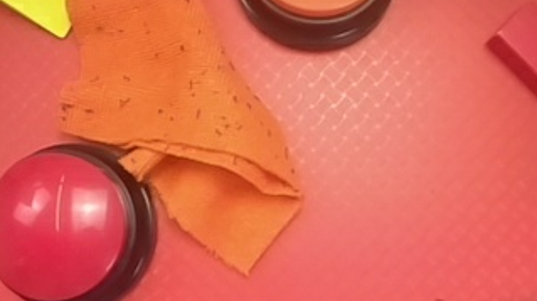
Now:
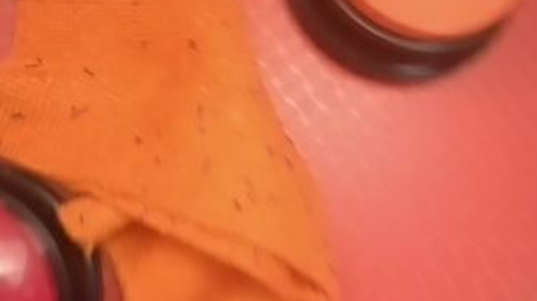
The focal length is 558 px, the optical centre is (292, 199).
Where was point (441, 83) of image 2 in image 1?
[356, 44]
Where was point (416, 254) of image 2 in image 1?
[359, 161]
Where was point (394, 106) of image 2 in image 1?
[327, 66]
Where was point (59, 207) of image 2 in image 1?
[120, 159]
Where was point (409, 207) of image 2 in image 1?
[349, 130]
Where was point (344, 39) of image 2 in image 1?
[283, 29]
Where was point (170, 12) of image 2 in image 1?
[169, 33]
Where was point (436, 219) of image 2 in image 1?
[369, 135]
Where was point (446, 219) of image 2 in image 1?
[377, 134]
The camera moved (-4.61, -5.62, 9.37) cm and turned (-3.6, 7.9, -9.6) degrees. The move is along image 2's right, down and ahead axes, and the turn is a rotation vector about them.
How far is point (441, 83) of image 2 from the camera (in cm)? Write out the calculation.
In image 1: (356, 44)
Lens distortion: small
Corrected for the turn = (356, 44) rotated by (3.6, -7.9, 9.6) degrees = (308, 14)
Disparity in x = 308 - 441 = -133 px
Pixels from centre = 308 - 292 = 16 px
Depth = (focal length × move right - pixels from centre × move ahead) / disparity = (558 × (-4.61) - 16 × 9.37) / (-133) = (-2572.38 - 149.92) / (-133) = -2722.3 / (-133) = 20.5 cm
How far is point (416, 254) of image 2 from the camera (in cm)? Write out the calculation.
In image 1: (359, 161)
Lens distortion: small
Corrected for the turn = (359, 161) rotated by (3.6, -7.9, 9.6) degrees = (291, 131)
Disparity in x = 291 - 416 = -125 px
Pixels from centre = 291 - 292 = -1 px
Depth = (focal length × move right - pixels from centre × move ahead) / disparity = (558 × (-4.61) - (-1) × 9.37) / (-125) = (-2572.38 - (-9.37)) / (-125) = -2563.01 / (-125) = 20.5 cm
